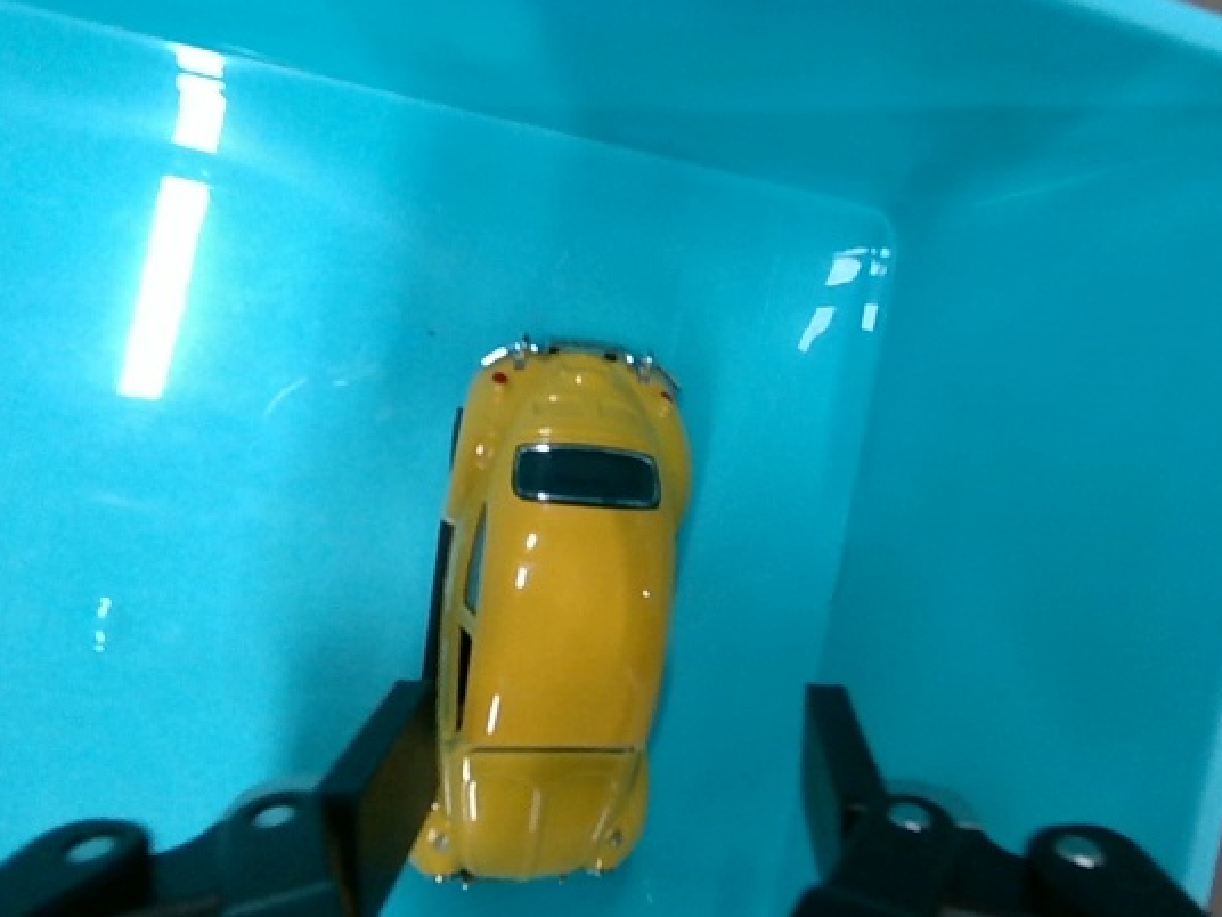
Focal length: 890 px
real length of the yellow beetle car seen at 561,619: 4 inches
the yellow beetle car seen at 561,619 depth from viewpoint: 6 inches
